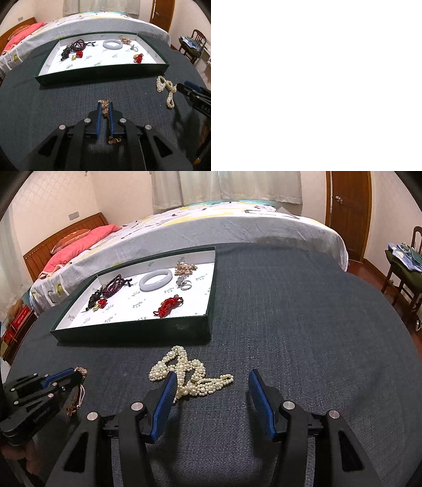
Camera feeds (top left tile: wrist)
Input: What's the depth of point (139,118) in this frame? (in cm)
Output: 12.0
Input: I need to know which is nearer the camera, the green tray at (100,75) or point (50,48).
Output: green tray at (100,75)
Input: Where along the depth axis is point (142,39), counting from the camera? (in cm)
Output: 25.4
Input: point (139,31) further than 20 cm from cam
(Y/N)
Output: Y.
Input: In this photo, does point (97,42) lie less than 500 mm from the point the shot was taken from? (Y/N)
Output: Y.
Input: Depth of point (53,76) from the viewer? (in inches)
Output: 5.3
